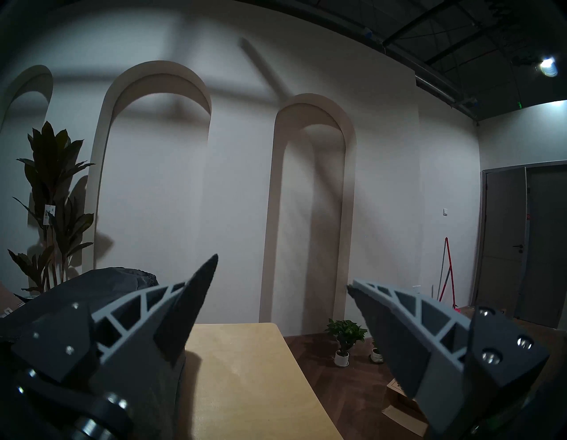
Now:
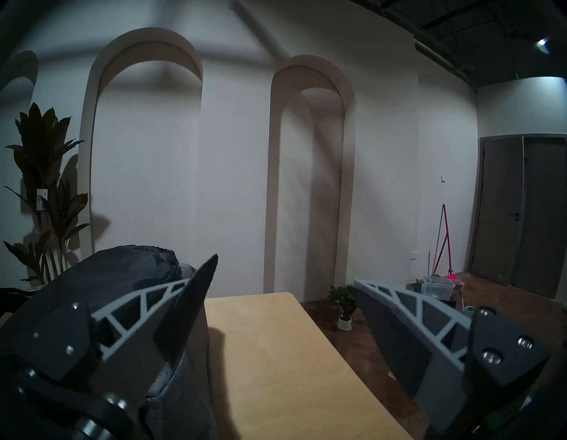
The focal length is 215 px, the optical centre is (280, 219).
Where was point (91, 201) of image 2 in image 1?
[96, 222]
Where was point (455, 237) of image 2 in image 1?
[459, 271]
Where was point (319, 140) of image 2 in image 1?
[320, 173]
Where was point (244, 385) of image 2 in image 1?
[210, 407]
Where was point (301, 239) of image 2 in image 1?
[300, 270]
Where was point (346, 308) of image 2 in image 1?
[343, 343]
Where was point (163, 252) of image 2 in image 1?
[146, 276]
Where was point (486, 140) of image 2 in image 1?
[488, 172]
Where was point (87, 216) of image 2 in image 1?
[91, 235]
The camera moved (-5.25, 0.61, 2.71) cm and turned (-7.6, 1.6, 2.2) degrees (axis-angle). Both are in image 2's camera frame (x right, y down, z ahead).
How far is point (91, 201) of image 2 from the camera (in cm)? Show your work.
Match in image 1: (96, 222)
Lens distortion: too large to triangulate
Depth by eye ≈ 138.1 cm
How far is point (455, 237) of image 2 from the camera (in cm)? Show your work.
Match in image 1: (459, 271)
Lens distortion: too large to triangulate
Depth by eye ≈ 278.5 cm
